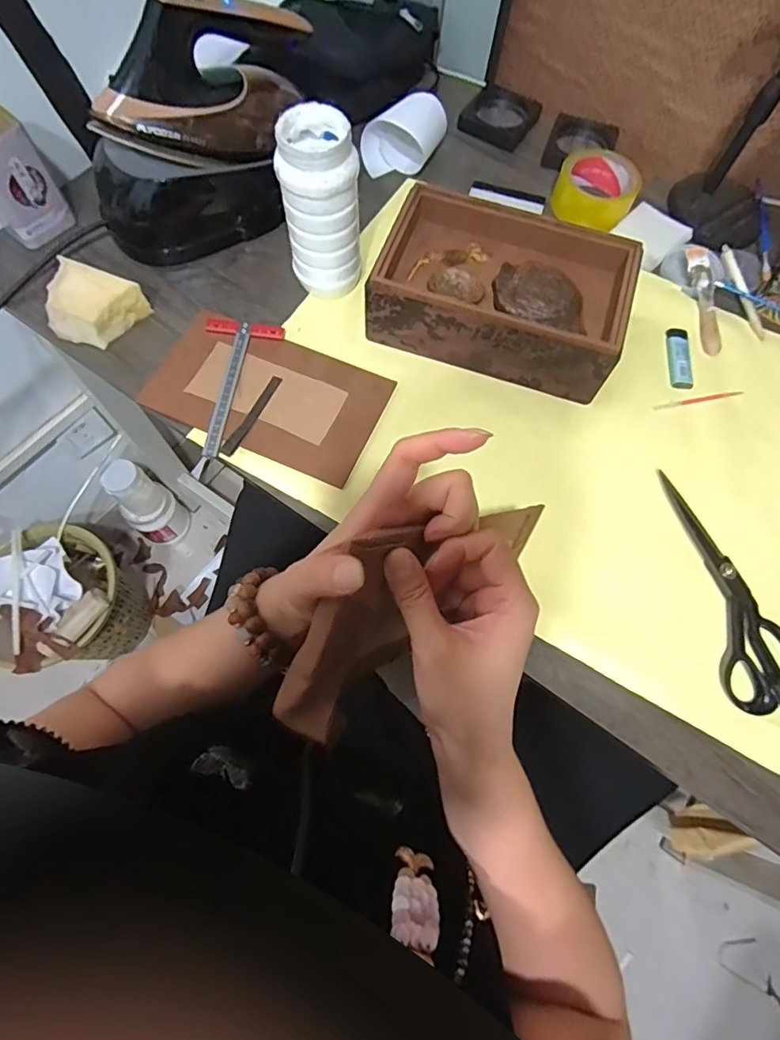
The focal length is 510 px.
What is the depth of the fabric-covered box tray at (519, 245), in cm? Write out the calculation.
Opposite edges: (375, 260), (627, 331)
Actual size: about 28.6 cm
Apparent size = sqrt((627 - 375)^2 + (331 - 260)^2) = 262 px
Depth = focal length * actual size / apparent size = 510 * 28.6 / 262 = 55.7 cm
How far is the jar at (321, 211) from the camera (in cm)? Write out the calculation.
Opposite edges: (315, 102), (318, 296)
Actual size: about 20.2 cm
Apparent size = sqrt((318 - 315)^2 + (296 - 102)^2) = 194 px
Depth = focal length * actual size / apparent size = 510 * 20.2 / 194 = 53.1 cm
